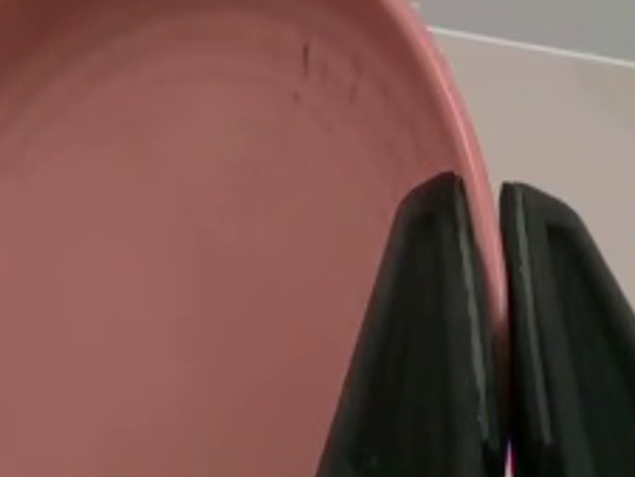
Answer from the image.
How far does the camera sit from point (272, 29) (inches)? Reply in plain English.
Point (272, 29) is at a depth of 6.1 inches.
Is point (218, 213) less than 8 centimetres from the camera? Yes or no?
No.
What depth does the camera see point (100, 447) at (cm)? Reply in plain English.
Measured from the camera, point (100, 447) is 17.2 centimetres away.
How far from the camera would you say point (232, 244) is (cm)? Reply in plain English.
The z-distance from the camera to point (232, 244) is 15.9 centimetres.
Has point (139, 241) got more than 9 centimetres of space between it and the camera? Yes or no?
Yes.
